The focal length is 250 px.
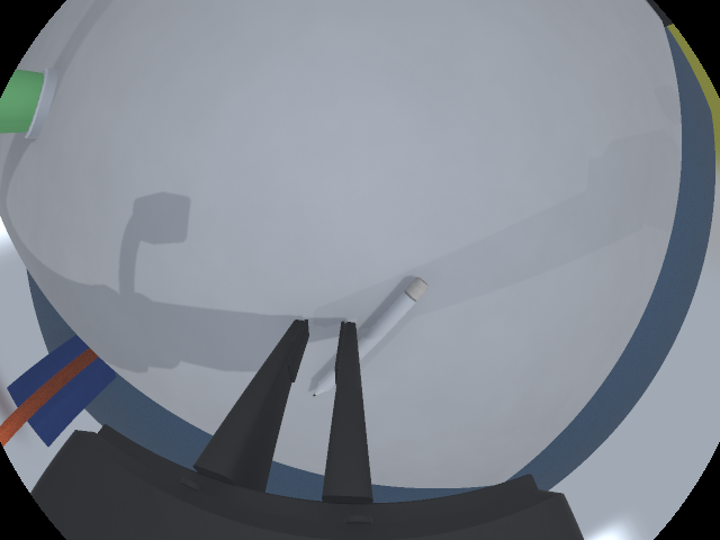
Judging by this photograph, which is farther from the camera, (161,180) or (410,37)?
(161,180)

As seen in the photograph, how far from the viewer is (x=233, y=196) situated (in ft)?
0.337

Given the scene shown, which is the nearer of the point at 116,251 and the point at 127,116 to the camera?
the point at 127,116

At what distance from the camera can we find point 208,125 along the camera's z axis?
92mm

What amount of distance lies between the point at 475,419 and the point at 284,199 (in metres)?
0.185

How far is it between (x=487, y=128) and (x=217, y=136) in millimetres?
128

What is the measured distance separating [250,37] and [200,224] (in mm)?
102

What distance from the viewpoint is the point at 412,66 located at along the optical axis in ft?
0.275

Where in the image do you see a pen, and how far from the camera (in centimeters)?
[380, 327], 11.2 centimeters

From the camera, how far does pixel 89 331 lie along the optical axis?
137 mm

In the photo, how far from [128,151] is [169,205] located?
0.056m

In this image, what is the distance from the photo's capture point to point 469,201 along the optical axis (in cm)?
10.2

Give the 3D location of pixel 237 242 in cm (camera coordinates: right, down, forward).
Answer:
(-5.9, -1.3, 10.9)

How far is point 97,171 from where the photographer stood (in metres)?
0.095

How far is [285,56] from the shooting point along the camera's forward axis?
8.3 centimetres

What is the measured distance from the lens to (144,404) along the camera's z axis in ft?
4.797

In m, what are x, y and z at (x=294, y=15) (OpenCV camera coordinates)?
(-0.033, -0.128, 0.074)
